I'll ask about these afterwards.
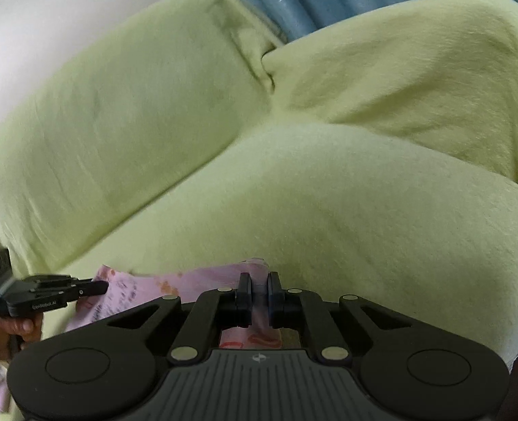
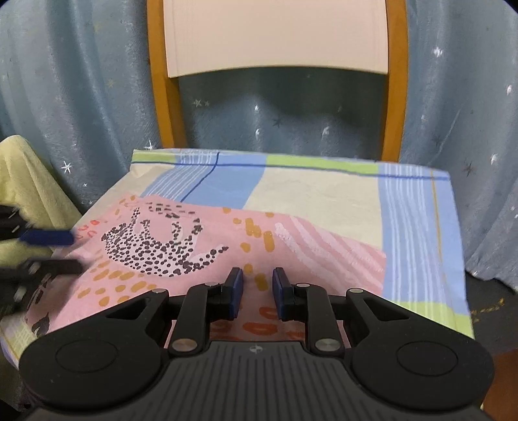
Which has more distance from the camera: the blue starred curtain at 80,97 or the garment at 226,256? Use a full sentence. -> Given the garment at 226,256 and the blue starred curtain at 80,97, the farther one from the lens is the blue starred curtain.
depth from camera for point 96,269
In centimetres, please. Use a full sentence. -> Point 96,269 is at a depth of 17.0 cm.
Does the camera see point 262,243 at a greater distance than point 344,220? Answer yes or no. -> no
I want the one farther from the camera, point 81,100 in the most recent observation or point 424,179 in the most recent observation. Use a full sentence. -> Between point 81,100 in the most recent observation and point 424,179 in the most recent observation, the one lying at greater depth is point 81,100 in the most recent observation.
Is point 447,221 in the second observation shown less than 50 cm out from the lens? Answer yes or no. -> yes
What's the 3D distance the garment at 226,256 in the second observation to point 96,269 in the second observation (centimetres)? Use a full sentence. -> The real-world distance between the garment at 226,256 in the second observation and point 96,269 in the second observation is approximately 11.4 cm.
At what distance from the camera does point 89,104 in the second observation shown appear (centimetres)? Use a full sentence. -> Point 89,104 in the second observation shown has a depth from the camera of 41.7 cm.
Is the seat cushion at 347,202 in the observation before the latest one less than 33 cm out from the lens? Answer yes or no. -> yes
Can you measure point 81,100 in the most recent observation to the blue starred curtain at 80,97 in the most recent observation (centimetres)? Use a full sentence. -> Taking depth into account, point 81,100 in the most recent observation and the blue starred curtain at 80,97 in the most recent observation are 1.0 cm apart.
